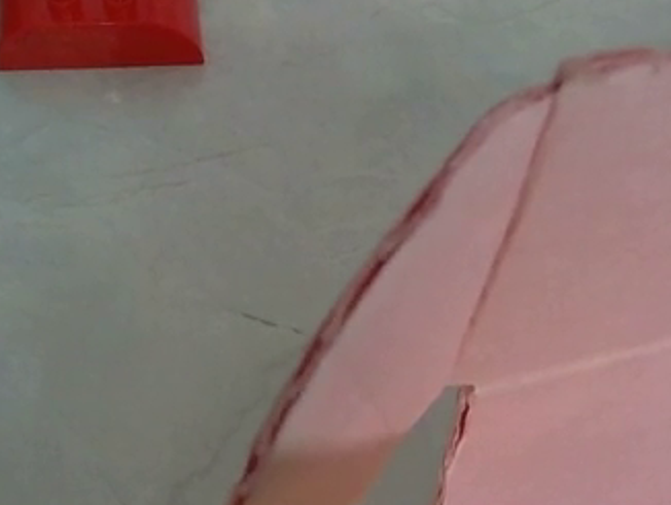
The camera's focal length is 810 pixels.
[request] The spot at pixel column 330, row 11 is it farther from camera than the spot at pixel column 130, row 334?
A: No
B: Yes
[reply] B
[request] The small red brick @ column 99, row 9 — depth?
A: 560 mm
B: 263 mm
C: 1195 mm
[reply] B
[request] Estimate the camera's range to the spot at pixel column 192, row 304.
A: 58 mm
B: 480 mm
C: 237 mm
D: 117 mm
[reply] C
